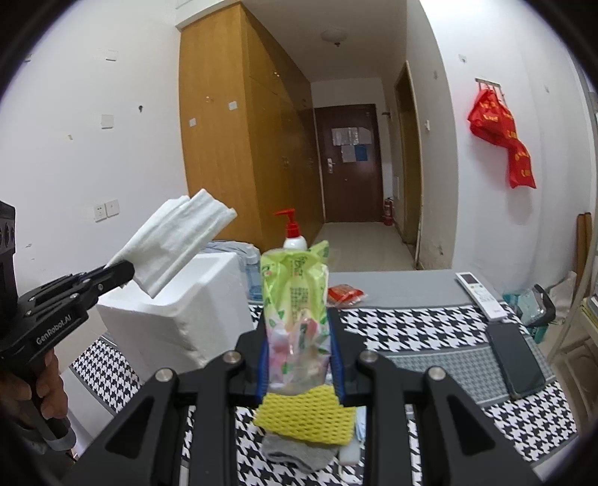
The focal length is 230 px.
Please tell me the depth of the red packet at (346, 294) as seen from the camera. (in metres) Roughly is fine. It's about 0.45 m away.
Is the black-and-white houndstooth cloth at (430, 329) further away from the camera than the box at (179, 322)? Yes
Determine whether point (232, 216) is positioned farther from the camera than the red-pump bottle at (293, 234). No
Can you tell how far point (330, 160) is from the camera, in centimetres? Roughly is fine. The depth is 359 cm.
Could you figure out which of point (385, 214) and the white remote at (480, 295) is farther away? The farther one is point (385, 214).
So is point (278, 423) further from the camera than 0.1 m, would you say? Yes
